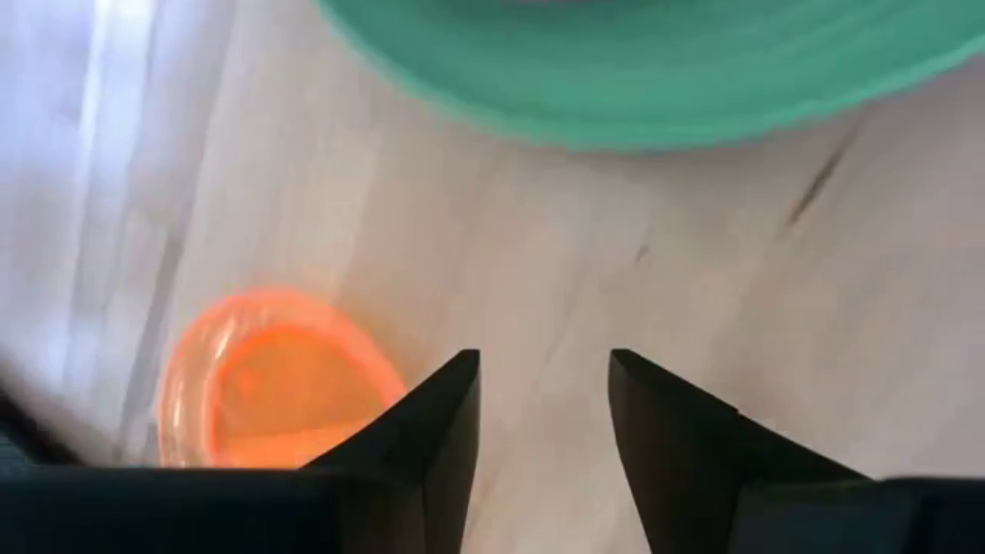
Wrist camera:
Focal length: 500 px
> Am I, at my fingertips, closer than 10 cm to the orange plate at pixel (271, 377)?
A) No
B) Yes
A)
